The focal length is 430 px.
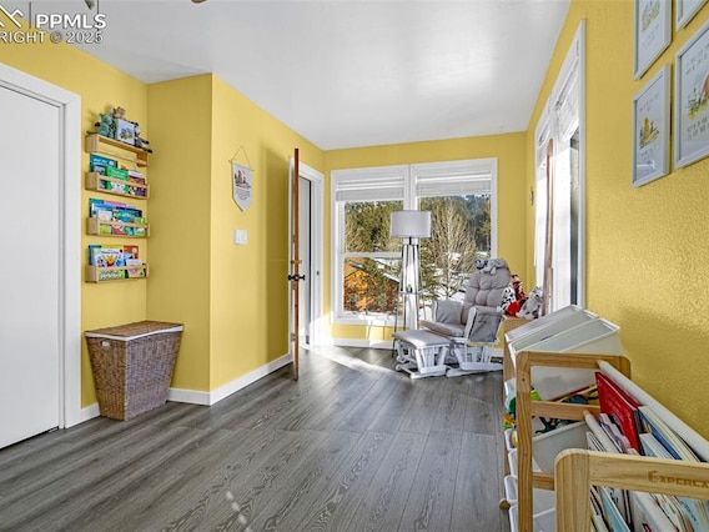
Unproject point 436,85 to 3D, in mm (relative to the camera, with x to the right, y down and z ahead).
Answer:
(673, -1489, 3544)

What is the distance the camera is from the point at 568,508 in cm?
65

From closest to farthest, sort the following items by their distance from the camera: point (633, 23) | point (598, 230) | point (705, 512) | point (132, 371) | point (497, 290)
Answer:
point (705, 512)
point (633, 23)
point (598, 230)
point (132, 371)
point (497, 290)

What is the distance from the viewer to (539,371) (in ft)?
4.46

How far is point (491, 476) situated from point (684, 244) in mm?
1585

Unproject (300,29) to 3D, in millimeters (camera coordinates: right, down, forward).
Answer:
(-344, -1493, 2699)

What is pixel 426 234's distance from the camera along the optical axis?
15.6ft

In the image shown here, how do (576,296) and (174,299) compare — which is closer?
(576,296)

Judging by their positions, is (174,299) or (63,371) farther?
(174,299)

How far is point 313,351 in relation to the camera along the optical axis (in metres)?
5.16

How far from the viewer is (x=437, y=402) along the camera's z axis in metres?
3.35

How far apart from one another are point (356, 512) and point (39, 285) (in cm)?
236

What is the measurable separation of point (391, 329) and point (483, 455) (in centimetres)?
296

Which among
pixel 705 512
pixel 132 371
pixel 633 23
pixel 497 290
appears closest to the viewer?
pixel 705 512

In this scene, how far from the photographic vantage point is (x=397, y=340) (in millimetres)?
4404

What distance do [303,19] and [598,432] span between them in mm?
2592

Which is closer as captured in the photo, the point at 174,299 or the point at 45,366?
the point at 45,366

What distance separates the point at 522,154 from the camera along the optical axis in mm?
4801

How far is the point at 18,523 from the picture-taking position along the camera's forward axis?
176 centimetres

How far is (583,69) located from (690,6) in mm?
1144

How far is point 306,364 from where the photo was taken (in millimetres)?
4549

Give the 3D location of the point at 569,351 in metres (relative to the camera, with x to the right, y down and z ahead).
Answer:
(0.67, 0.27, 1.35)

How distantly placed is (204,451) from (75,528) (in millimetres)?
767
